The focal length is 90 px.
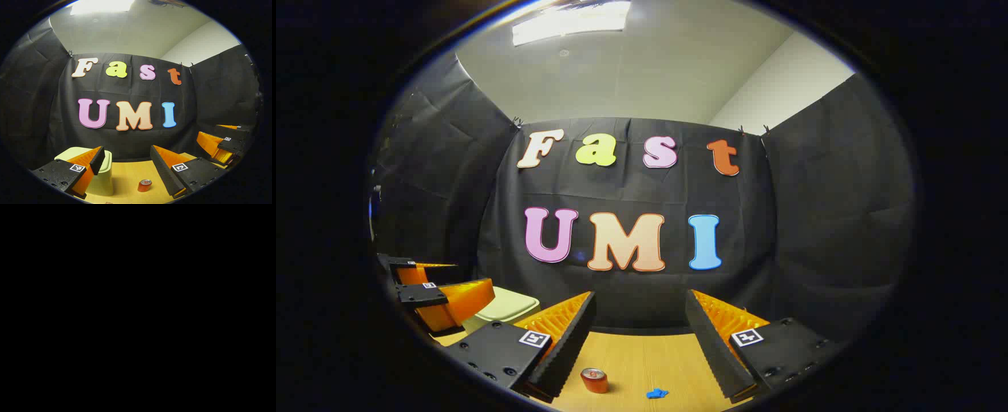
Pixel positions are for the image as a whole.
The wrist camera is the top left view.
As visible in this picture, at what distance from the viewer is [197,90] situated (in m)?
0.932

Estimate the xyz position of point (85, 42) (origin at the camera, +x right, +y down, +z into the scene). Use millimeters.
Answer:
(-1232, -1723, 1511)

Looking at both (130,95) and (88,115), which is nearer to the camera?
(88,115)

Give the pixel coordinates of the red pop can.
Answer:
[144,185]

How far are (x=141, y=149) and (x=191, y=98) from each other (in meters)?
0.856

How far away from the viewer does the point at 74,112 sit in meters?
0.672

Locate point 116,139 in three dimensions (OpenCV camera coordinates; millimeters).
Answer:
(-160, 366, 701)

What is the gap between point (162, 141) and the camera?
2.540 feet

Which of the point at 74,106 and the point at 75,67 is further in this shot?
the point at 75,67

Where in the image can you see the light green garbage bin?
(101, 181)

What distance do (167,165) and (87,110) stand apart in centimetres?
78.3

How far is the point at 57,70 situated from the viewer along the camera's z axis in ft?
2.058

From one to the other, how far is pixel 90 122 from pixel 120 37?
2221 mm

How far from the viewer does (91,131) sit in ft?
2.198

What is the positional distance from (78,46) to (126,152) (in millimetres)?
2750

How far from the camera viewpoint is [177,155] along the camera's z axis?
3.72 inches

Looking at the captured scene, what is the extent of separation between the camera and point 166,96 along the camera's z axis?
88.6 centimetres

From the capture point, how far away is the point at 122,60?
94.7 cm

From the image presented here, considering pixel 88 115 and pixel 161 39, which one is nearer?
pixel 88 115
